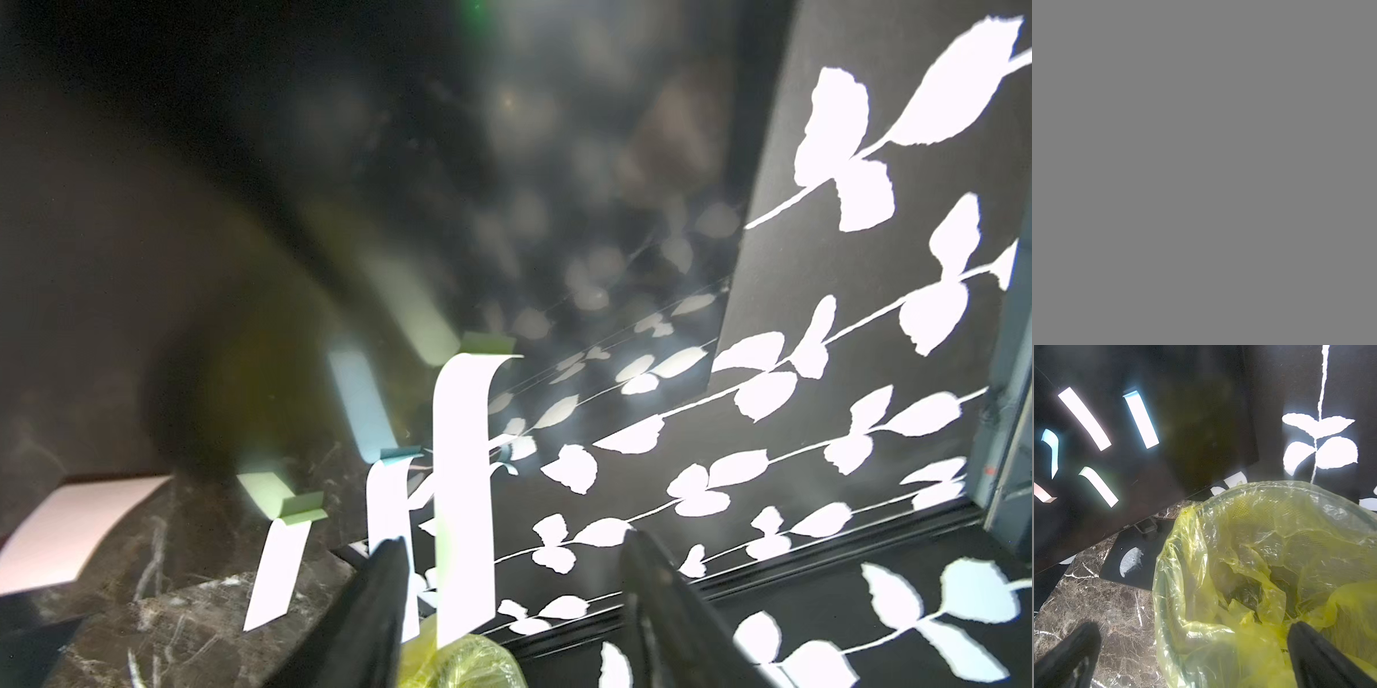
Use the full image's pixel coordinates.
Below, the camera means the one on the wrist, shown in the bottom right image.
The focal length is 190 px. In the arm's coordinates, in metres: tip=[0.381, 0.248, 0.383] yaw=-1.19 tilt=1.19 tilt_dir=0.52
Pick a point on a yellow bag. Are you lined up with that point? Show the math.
Yellow bag: at (1364, 513)
Spot straight below the gripper: (1231, 660)
Gap right in the picture ≈ 0.151 m
Gap up in the picture ≈ 0.110 m
Picture right, in the arm's axes = (cos(yaw), sin(yaw)) = (cos(-1.19), sin(-1.19)) = (0.372, -0.928)
Picture up, in the arm's axes = (-sin(yaw), cos(yaw)) = (0.928, 0.372)
Move = gap right × picture right + gap up × picture up = 0.151 × (0.372, -0.928) + 0.110 × (0.928, 0.372) = (0.158, -0.099) m
Goal = tip + move = (0.381, 0.248) + (0.158, -0.099) = (0.539, 0.149) m
Length of the move = √(0.158² + (-0.099)²) = 0.186 m
Lined up (within 0.02 m)? 0.186 ≥ 0.02, so no
